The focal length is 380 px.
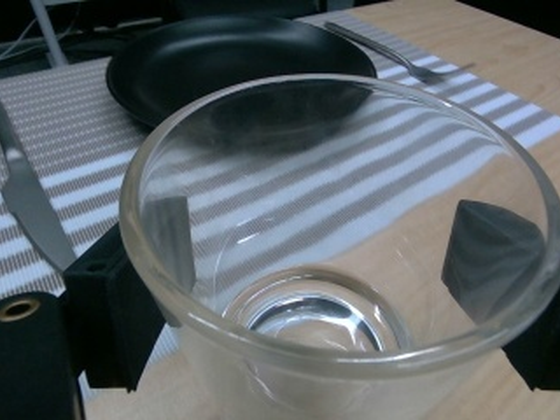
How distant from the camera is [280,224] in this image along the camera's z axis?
14.4cm

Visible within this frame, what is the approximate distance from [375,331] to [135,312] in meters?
0.09

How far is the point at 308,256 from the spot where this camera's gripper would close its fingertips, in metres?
0.04

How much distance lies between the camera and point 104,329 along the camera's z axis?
6.9 centimetres

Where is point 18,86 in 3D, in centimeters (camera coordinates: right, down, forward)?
(-21.8, -10.3, 31.6)

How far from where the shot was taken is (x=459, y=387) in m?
0.16

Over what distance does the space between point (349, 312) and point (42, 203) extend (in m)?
0.19

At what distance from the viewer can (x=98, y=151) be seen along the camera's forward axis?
0.26 m

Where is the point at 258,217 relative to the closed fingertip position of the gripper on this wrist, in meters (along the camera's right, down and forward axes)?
(-0.019, -0.005, 0.024)

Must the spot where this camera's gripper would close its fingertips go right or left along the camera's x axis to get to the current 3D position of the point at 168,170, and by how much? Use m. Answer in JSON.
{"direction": "left", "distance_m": 0.037}

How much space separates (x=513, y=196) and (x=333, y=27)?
40.7 cm

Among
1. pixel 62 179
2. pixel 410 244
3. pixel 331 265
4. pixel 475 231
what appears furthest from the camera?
pixel 62 179

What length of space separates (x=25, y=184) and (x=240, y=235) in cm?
17.2

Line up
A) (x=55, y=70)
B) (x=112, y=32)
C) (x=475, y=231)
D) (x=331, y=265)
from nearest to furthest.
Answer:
1. (x=475, y=231)
2. (x=331, y=265)
3. (x=55, y=70)
4. (x=112, y=32)

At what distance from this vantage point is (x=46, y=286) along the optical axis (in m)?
0.19

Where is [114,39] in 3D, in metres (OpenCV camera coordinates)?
(-0.814, -0.840, 1.868)

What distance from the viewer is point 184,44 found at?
13.59 inches

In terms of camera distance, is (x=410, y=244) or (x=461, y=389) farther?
(x=461, y=389)

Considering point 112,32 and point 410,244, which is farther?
point 112,32

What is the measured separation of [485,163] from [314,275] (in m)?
0.08

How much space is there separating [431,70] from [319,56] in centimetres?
11.7

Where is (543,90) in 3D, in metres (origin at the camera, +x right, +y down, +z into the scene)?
(0.251, -0.114, 0.356)

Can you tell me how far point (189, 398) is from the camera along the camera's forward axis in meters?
0.15

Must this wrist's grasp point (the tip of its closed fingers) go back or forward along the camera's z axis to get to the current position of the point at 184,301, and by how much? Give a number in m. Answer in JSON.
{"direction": "back", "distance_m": 0.056}

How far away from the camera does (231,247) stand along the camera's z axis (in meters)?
0.14

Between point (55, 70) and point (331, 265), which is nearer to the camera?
point (331, 265)

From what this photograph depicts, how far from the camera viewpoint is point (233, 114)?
105mm
